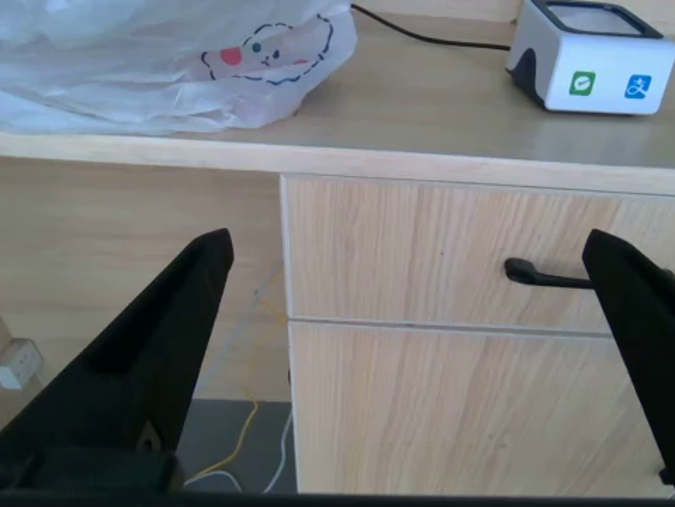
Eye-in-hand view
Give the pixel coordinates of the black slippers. no black slippers visible
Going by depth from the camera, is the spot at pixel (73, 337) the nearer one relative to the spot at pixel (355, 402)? no
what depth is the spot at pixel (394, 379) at 40.2 centimeters
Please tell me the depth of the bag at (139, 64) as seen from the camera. 25.3 centimeters
